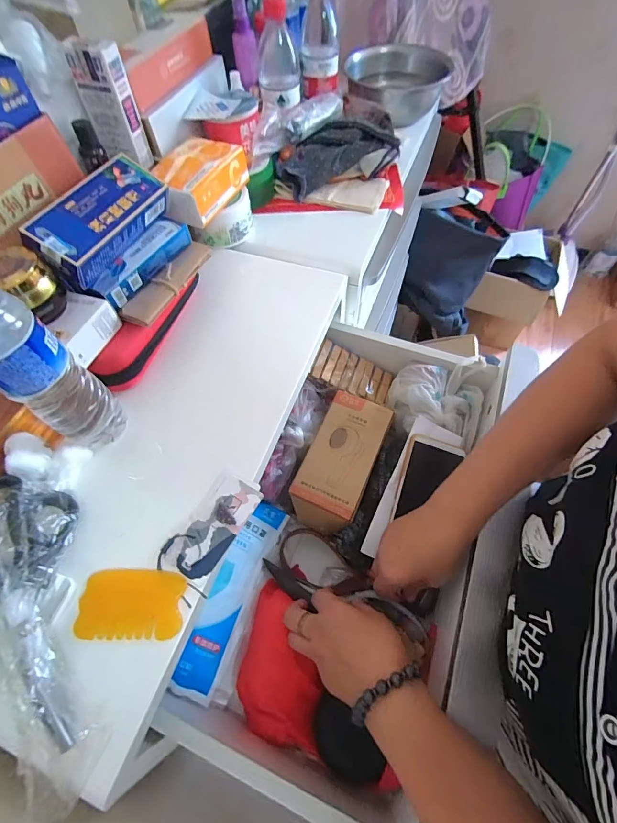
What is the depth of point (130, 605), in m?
0.323
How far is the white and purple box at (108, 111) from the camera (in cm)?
43.7
